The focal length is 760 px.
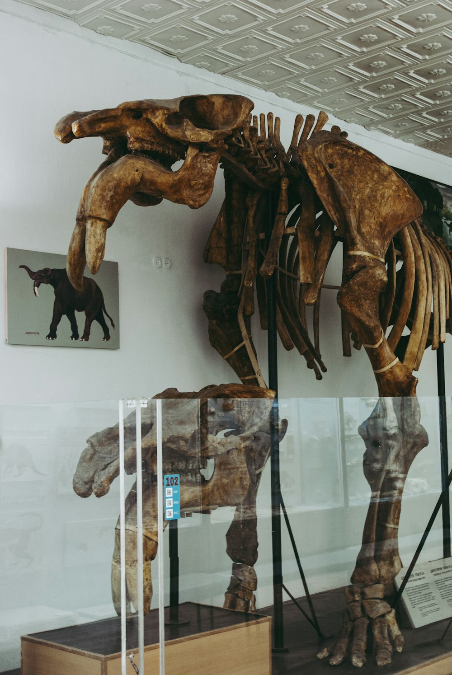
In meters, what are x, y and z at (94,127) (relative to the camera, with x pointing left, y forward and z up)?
(0.49, 2.87, 0.79)

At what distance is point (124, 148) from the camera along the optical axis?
121 inches

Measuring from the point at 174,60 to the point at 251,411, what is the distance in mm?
2934

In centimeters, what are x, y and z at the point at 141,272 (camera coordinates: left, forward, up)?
(50, 449, 38)

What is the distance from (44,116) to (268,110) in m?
1.88

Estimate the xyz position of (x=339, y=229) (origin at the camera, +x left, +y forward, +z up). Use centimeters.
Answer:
(-57, 382, 54)

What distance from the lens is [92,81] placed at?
4348 millimetres

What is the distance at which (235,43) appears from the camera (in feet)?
15.4

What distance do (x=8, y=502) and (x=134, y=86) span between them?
2.71m

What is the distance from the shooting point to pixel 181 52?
4.73 metres

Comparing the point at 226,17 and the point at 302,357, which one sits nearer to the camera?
the point at 226,17

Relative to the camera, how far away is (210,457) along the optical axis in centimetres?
257

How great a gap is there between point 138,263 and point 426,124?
309cm

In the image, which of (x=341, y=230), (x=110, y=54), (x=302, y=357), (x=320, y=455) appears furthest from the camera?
(x=302, y=357)

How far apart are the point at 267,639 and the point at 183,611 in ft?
1.53

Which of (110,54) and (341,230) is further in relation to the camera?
(110,54)

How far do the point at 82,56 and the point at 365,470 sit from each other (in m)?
2.78

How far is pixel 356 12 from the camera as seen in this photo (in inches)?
174

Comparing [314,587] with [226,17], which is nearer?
[314,587]

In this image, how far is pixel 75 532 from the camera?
2.58 meters

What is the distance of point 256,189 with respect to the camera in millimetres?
4031

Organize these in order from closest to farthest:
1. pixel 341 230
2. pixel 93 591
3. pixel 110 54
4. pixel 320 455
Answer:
pixel 93 591 < pixel 320 455 < pixel 341 230 < pixel 110 54

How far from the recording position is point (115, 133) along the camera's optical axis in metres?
2.96
